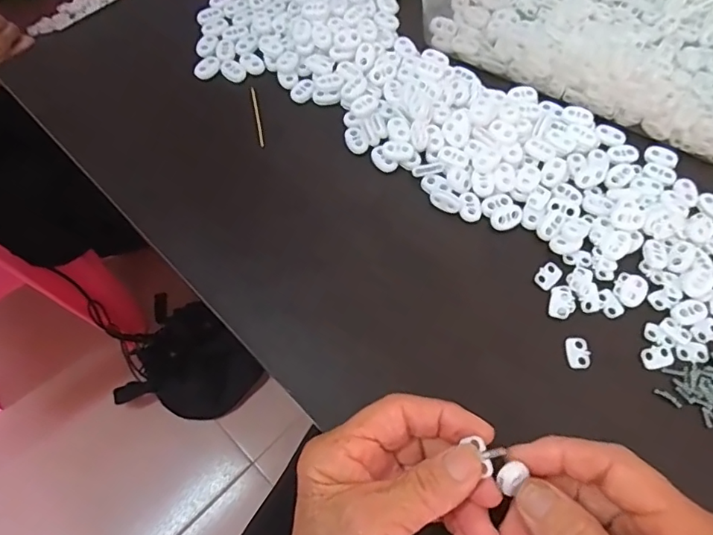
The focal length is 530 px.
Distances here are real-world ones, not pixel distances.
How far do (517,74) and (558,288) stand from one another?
0.177 meters

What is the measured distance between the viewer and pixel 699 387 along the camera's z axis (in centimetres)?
31.1

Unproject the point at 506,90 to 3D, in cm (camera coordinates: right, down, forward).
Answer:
(11.5, -13.6, 40.3)

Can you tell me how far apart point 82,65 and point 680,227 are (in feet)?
1.659

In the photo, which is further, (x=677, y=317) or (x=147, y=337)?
(x=147, y=337)

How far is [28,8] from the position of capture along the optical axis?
2.538 ft

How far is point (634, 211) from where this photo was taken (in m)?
0.353

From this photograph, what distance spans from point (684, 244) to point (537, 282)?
4.03 inches

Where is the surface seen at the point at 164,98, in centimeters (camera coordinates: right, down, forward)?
(-20.2, -17.7, 55.3)

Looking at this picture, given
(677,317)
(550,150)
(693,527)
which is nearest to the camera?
(693,527)

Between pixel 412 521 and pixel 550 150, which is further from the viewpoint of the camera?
pixel 550 150

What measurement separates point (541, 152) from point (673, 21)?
0.187 meters

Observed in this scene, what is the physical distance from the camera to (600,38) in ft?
1.348

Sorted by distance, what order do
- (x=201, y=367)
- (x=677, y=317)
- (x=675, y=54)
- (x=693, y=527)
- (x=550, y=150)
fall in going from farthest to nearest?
(x=201, y=367) > (x=675, y=54) > (x=550, y=150) > (x=677, y=317) > (x=693, y=527)

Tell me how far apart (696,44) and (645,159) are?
0.136 m

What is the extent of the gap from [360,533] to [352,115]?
28.5cm

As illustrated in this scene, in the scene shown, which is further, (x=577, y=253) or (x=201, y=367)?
(x=201, y=367)

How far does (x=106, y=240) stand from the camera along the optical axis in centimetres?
85.1

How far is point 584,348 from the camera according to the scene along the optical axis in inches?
12.67

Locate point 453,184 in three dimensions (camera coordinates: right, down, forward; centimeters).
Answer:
(6.7, -5.7, 36.3)

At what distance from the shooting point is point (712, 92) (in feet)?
1.321

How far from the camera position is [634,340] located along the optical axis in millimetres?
325

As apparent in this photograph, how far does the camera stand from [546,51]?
40.0 centimetres
